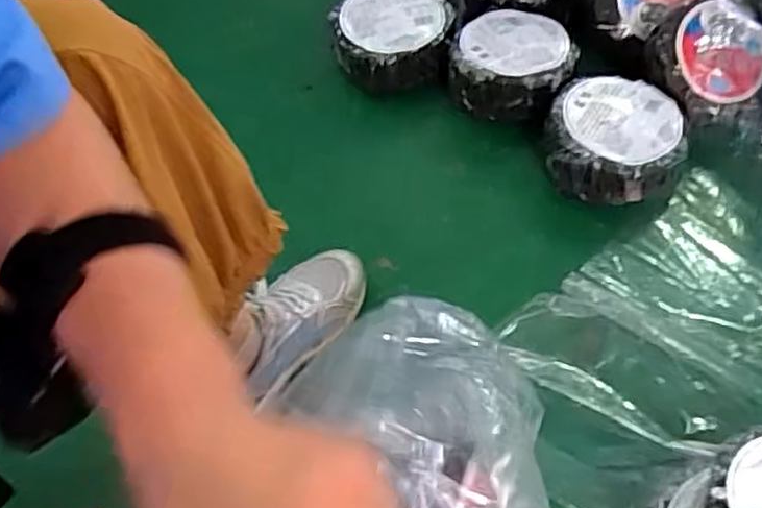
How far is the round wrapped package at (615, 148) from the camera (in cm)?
96.3
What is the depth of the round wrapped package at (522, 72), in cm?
106.0
